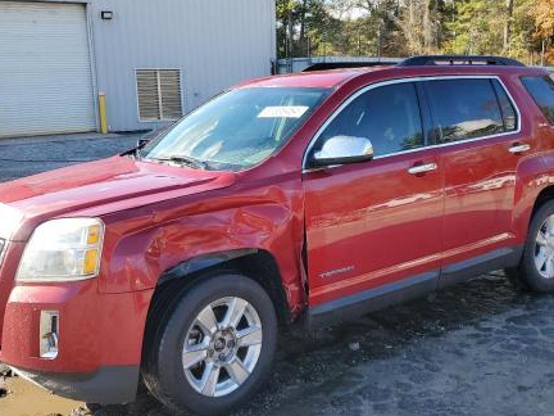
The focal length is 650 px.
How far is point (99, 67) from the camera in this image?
809 inches

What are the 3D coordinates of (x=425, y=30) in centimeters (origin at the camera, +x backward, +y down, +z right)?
(-4850, -1301, 1087)

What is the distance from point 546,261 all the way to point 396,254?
6.29ft

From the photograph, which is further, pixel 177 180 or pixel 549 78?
pixel 549 78

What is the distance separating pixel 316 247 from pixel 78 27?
18.3 meters

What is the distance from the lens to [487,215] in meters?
4.95

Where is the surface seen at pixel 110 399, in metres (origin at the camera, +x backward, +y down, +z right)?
(-3.20, 0.96, -0.83)

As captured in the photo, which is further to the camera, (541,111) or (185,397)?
(541,111)

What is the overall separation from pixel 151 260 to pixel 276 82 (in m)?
2.06

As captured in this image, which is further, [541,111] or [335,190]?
[541,111]

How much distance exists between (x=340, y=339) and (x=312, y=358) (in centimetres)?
40

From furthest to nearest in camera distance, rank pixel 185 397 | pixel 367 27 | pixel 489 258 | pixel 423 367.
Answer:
pixel 367 27, pixel 489 258, pixel 423 367, pixel 185 397

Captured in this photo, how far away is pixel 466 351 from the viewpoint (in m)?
4.43

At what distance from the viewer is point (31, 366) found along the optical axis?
10.3 feet

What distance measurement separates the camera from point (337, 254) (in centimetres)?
399

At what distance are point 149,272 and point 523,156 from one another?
335 cm

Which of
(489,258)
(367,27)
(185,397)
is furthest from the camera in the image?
(367,27)

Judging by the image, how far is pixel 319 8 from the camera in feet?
159

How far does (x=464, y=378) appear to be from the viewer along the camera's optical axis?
159 inches

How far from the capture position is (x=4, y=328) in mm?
3200

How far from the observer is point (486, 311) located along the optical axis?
520 cm

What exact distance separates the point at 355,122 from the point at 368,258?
34.6 inches

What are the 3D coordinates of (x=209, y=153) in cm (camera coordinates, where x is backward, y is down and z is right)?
(-420, -35, -43)
